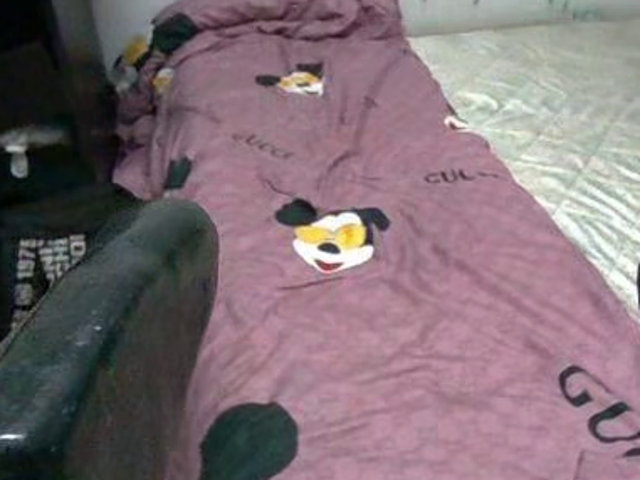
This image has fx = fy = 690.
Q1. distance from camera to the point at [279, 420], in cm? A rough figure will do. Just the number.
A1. 58

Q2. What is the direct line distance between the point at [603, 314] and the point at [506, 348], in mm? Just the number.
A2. 109

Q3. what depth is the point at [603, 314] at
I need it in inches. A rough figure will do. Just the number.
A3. 26

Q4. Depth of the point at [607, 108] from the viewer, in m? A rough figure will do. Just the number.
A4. 1.10

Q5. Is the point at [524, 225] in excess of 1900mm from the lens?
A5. no

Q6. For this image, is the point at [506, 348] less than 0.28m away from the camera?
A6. no

